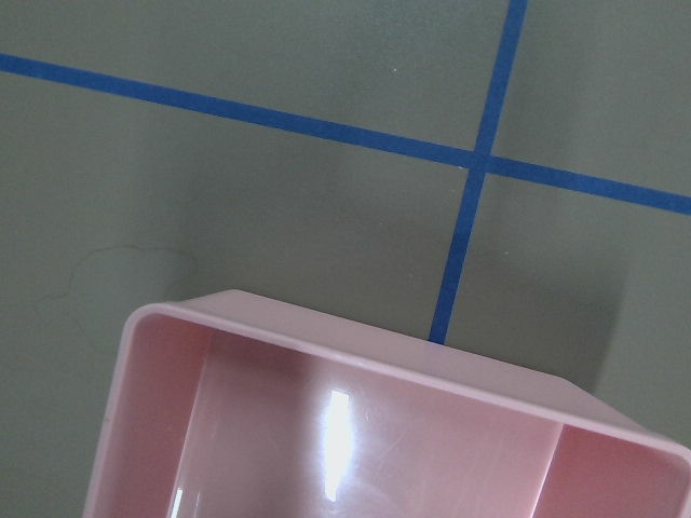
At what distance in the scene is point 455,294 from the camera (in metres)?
0.299

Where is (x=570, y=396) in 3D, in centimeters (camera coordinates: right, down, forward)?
(11.0, 6.9, 24.5)

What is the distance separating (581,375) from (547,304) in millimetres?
48

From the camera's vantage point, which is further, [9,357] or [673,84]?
[9,357]

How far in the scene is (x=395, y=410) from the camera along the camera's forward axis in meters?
0.304

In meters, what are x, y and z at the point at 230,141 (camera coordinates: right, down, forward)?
(-0.069, -0.069, 0.296)

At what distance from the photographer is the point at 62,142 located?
301 mm

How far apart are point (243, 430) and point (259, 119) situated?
0.190 m

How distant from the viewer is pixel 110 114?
29.8cm

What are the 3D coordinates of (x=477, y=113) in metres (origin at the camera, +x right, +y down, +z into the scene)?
(0.075, -0.083, 0.287)

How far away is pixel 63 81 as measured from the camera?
0.297m

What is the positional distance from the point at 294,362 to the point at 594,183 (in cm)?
20.5

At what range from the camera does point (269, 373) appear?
0.305 metres

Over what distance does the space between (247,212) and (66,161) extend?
115 millimetres

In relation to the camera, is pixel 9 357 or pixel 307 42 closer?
pixel 307 42

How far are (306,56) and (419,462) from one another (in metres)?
0.252

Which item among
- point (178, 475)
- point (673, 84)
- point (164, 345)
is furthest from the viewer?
point (178, 475)

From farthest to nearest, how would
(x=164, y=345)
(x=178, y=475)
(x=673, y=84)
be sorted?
(x=178, y=475), (x=673, y=84), (x=164, y=345)

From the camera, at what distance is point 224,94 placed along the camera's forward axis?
11.55 inches

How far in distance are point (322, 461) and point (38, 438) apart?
18.5cm

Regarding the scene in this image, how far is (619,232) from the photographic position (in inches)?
11.43

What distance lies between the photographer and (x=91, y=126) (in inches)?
11.78
